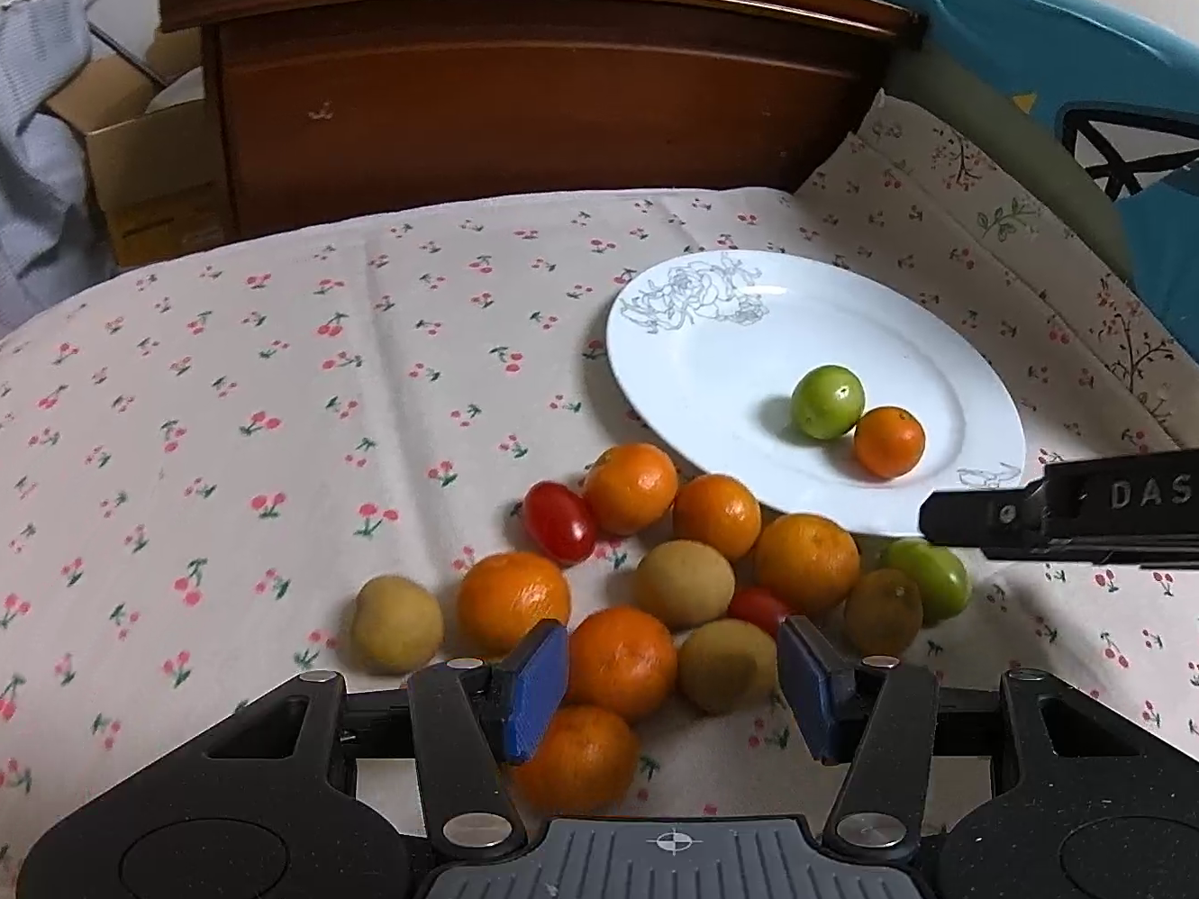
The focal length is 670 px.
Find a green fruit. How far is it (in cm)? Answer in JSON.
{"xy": [827, 404], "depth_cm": 26.8}
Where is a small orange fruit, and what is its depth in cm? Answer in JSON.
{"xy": [506, 591], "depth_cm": 18.2}
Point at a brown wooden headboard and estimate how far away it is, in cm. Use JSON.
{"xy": [382, 79], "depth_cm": 31.4}
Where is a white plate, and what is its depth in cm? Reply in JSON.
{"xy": [712, 339], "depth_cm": 31.9}
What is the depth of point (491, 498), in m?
0.234
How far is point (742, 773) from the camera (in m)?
0.179
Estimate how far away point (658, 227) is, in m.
0.398
